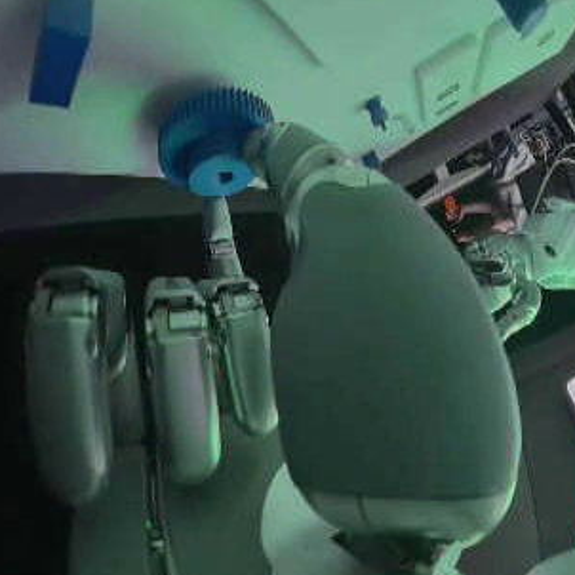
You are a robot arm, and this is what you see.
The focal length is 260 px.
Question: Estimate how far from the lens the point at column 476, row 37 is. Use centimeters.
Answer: Approx. 12.0cm

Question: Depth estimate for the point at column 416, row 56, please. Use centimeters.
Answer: Approx. 12.9cm

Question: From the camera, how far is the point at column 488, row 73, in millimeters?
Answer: Approx. 163mm

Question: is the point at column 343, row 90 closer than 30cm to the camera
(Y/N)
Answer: Y

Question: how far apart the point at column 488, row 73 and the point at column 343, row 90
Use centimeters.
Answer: Approx. 16.7cm

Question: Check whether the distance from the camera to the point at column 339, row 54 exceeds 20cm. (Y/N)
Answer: N

